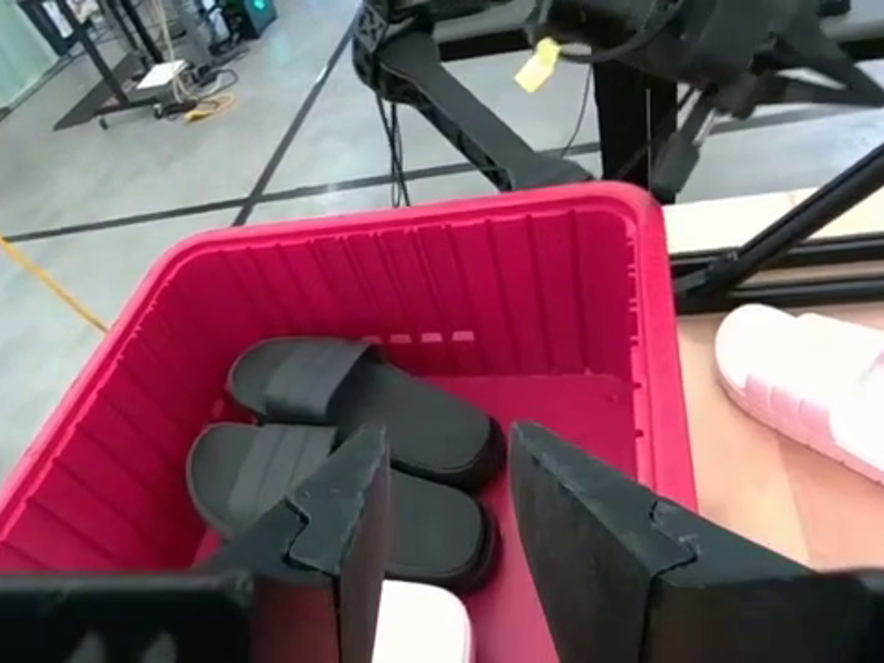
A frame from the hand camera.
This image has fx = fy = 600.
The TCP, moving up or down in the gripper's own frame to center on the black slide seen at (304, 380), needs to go 17 centimeters down.
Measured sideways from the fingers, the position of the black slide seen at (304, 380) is 9 centimeters left.
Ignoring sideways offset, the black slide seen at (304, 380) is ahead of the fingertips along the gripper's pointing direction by 41 centimeters.
